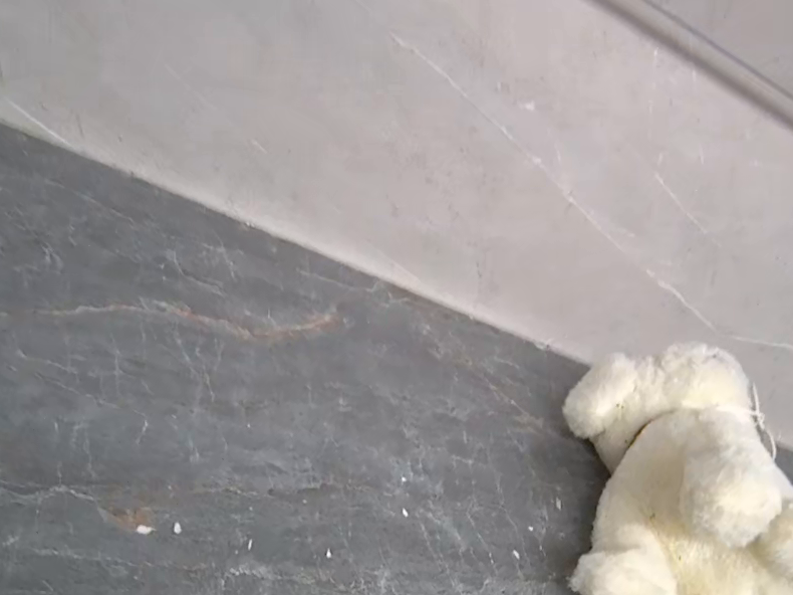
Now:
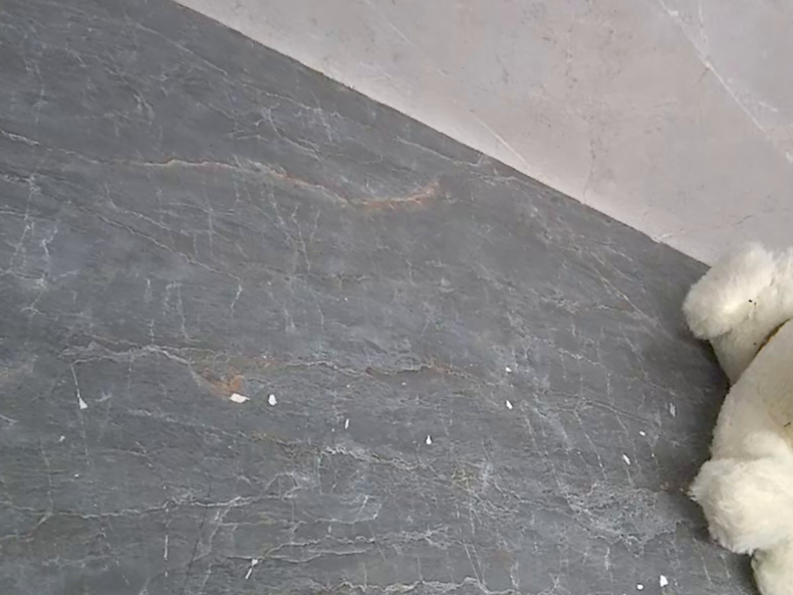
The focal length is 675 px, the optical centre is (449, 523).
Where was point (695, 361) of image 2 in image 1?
[578, 456]
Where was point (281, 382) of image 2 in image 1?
[186, 510]
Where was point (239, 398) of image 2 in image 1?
[145, 529]
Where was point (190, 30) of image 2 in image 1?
[97, 182]
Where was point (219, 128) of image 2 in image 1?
[125, 273]
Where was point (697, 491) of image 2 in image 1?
[575, 583]
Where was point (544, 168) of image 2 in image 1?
[436, 287]
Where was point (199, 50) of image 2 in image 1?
[106, 201]
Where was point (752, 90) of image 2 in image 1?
[610, 220]
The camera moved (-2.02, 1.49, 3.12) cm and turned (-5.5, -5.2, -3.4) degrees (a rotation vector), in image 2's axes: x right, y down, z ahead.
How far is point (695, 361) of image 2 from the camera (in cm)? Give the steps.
In image 1: (578, 456)
Lens distortion: small, but non-square pixels can throw off triangulation
Depth: about 44.9 cm
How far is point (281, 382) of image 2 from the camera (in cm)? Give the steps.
In image 1: (186, 510)
Lens distortion: small, but non-square pixels can throw off triangulation
Depth: about 29.9 cm
